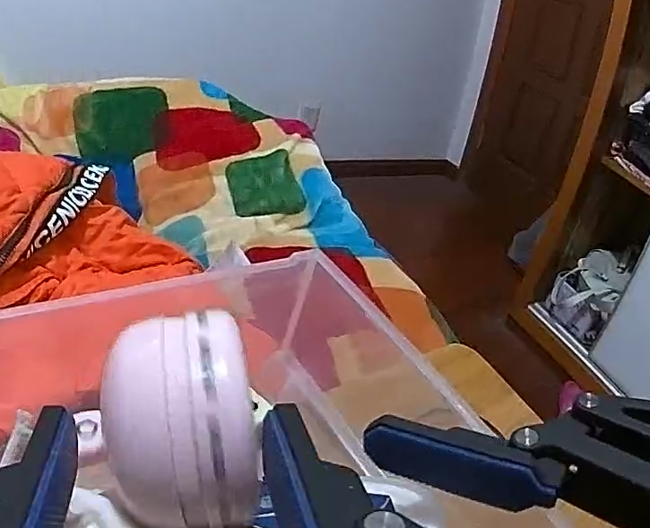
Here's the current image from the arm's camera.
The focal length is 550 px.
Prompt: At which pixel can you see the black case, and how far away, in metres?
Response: I can't find the black case in this picture.

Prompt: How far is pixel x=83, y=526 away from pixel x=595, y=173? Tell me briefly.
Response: I get 1.563 metres.

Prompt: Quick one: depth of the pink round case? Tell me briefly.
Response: 0.113 metres, roughly.

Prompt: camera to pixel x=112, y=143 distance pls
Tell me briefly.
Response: 0.787 metres, roughly.

